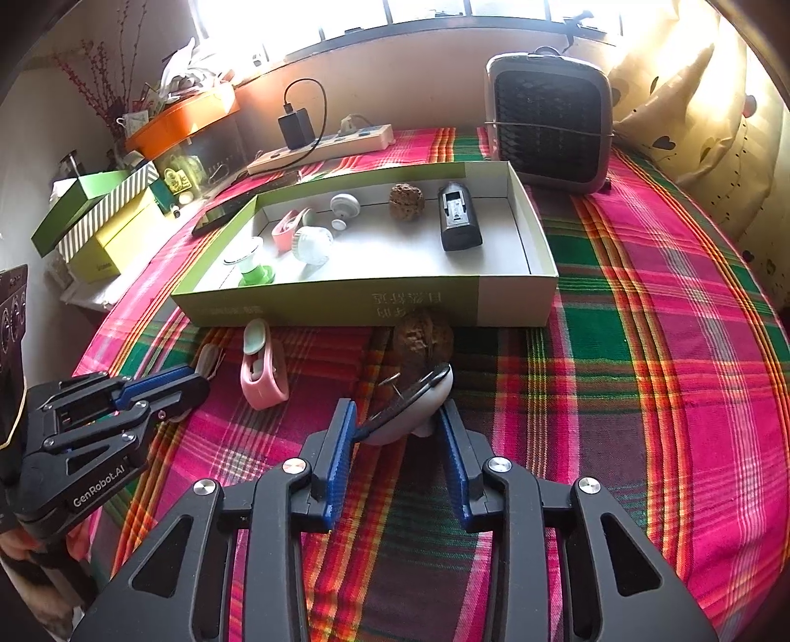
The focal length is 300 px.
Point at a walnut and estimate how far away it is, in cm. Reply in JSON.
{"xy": [407, 201], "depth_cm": 21.2}
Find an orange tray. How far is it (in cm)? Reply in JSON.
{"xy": [187, 116], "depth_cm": 36.0}
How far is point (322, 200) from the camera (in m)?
0.259
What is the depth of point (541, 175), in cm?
22.5
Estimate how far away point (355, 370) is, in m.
0.152
